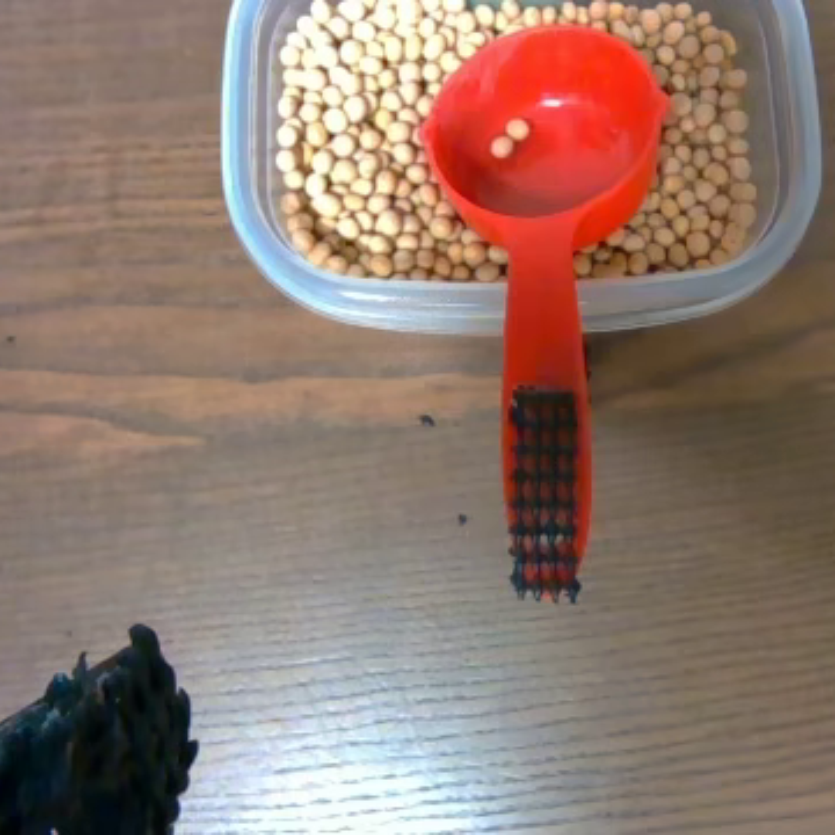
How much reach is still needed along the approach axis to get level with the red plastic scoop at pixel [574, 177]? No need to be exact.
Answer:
~17 cm
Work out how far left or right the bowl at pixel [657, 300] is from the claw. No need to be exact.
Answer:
right by 3 cm
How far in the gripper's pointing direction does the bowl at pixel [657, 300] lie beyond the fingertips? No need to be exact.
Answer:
~12 cm
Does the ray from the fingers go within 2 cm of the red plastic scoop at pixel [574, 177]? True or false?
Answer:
false
